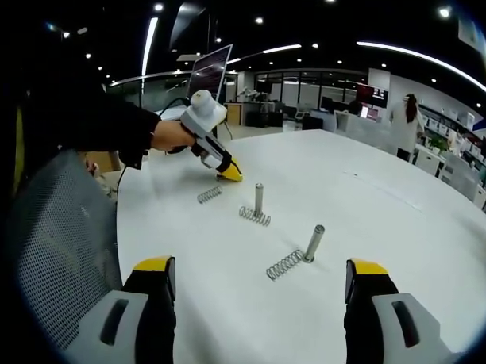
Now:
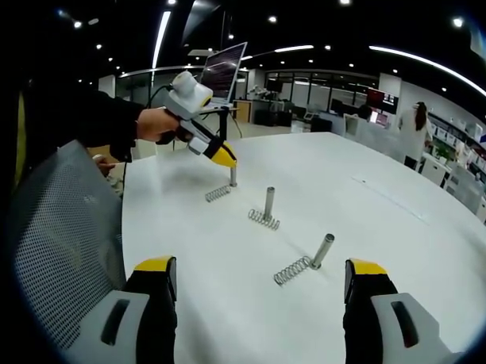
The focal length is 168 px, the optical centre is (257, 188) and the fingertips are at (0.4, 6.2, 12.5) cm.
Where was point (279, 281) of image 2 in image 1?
[272, 276]
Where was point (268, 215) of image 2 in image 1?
[259, 211]
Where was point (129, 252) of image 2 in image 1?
[124, 256]
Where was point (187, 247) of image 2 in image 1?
[181, 247]
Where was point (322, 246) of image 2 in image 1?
[312, 238]
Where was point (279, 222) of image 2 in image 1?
[270, 218]
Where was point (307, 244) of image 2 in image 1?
[299, 238]
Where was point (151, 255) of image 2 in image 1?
[150, 255]
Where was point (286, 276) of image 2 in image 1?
[279, 271]
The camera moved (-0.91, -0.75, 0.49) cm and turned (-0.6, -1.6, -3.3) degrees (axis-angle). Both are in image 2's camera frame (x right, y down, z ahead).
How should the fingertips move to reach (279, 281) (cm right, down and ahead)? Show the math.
Same point in image 1: (272, 276)
Lens distortion: too large to triangulate
Depth ≈ 18.0 cm
Right of the camera ≈ 2.7 cm
Down from the camera ≈ 11.4 cm
From the fingertips = (right, down, depth) − fingertips = (2.7, 11.4, 18.0) − (0.4, 6.2, 12.5) = (2.3, 5.2, 5.5) cm
If I closed now, would that point be between the fingertips? no
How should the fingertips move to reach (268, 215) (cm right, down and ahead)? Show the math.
Same point in image 1: (259, 211)
Lens distortion: small
Corrected for the turn = (259, 211) rotated by (0.6, 1.6, 3.3) degrees = (262, 209)
Parallax in x = 262 − 268 = -6 px, too small to triangulate
Depth ≈ 27.3 cm
Right of the camera = (x − centre x) × depth ÷ focal length = (268 − 257) × 27.3 ÷ 168 = 1.8 cm
Down from the camera = (y − centre y) × depth ÷ focal length = (215 − 188) × 27.3 ÷ 168 = 4.4 cm
From the fingertips = (right, down, depth) − fingertips = (1.8, 4.4, 27.3) − (0.4, 6.2, 12.5) = (1.4, -1.8, 14.8) cm
If I closed now, would that point be between the fingertips? no
